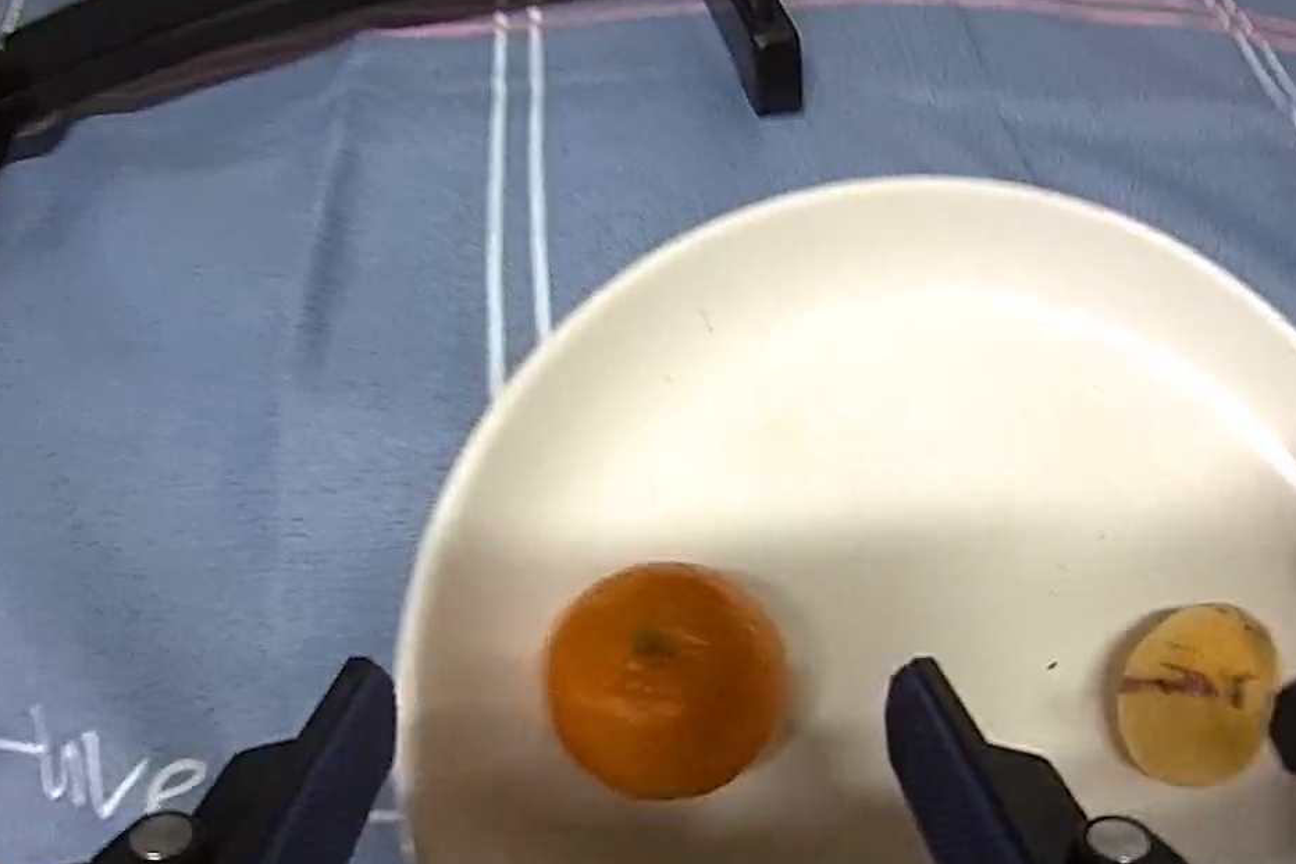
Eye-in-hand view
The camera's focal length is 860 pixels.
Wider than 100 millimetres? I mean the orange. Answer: No.
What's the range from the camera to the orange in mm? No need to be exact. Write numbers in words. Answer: One hundred forty-three millimetres.
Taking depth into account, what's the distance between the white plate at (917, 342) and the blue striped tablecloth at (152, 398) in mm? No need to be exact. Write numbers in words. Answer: Two hundred sixteen millimetres.
